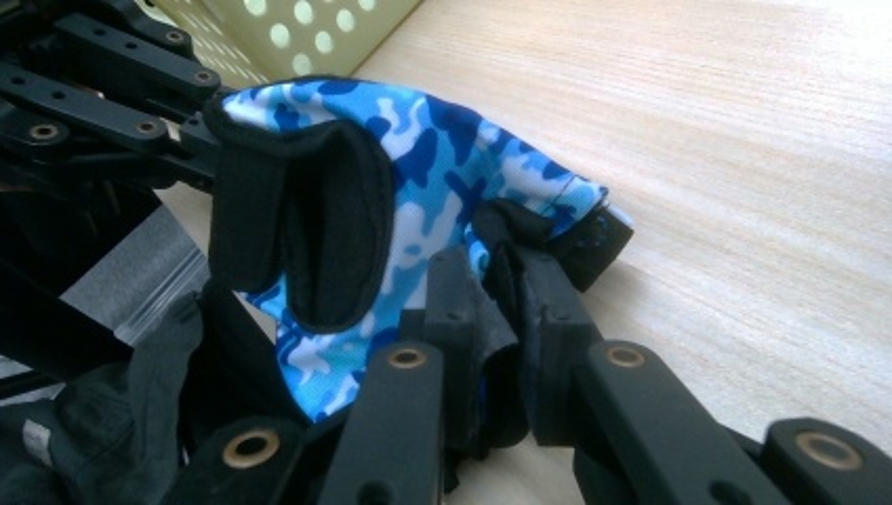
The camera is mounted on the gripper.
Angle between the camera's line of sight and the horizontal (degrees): 52°
